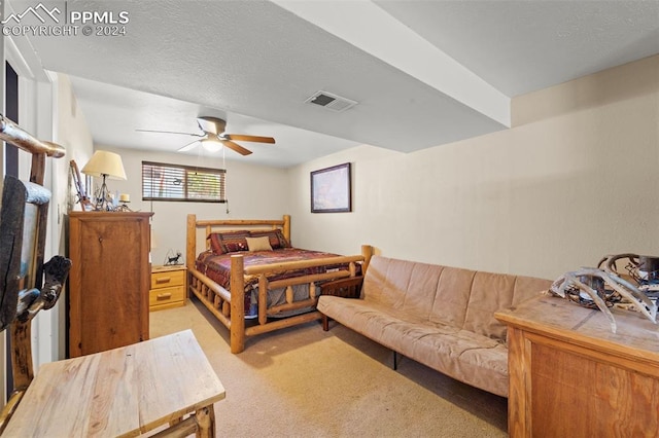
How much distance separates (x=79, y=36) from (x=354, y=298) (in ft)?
9.79

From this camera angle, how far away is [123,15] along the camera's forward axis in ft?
3.23

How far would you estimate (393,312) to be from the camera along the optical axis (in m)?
2.53

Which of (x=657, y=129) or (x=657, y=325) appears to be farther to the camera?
(x=657, y=129)

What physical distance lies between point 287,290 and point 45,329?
174cm

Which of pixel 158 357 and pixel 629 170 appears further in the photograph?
pixel 629 170

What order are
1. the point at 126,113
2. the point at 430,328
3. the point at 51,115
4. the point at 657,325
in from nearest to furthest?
the point at 657,325
the point at 51,115
the point at 430,328
the point at 126,113

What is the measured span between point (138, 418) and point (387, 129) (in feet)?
7.40

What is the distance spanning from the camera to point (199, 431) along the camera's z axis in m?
0.94

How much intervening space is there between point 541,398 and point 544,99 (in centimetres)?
200

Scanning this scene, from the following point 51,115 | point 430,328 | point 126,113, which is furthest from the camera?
point 126,113

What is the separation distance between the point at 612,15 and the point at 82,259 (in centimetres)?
327

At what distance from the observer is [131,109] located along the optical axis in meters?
2.43

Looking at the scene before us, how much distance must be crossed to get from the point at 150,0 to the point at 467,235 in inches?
103

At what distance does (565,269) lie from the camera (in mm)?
1889

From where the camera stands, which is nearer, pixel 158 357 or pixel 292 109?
pixel 158 357

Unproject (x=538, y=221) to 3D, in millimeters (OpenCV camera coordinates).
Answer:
(1596, 20, 2029)

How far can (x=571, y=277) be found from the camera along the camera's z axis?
1.23m

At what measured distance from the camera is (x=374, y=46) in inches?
47.9

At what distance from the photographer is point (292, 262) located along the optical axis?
9.11 ft

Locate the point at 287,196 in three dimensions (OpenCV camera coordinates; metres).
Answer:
(-0.83, -0.44, 5.25)

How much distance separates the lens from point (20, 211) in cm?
72

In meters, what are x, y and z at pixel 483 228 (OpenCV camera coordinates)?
(1.37, 0.09, 2.35)
